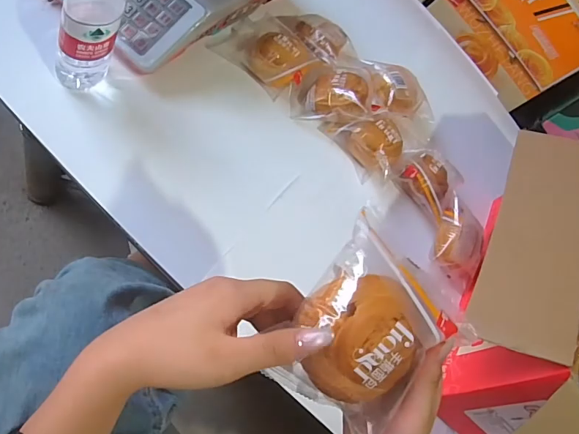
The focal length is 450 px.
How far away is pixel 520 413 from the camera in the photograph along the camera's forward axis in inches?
17.46

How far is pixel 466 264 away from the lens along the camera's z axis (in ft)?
2.01

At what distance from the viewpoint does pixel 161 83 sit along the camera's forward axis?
521 mm

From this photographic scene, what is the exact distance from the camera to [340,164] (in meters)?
0.61

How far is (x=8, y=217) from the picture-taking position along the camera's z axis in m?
0.77

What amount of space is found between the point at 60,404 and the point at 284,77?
47.6cm

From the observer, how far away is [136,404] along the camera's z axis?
11.19 inches

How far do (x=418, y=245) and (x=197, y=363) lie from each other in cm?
45.9

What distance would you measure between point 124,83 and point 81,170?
0.13m

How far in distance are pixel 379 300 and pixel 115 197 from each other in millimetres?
308

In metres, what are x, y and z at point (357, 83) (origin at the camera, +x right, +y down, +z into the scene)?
(0.095, -0.183, 0.594)

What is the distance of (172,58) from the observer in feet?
1.65

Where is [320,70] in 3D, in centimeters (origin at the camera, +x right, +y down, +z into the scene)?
(4.6, -20.6, 61.1)

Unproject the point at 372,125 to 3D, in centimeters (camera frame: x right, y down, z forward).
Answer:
(11.2, -12.4, 59.3)

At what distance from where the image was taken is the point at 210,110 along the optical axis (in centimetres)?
54.2

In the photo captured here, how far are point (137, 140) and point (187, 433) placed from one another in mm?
620

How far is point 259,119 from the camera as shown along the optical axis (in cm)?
57.0
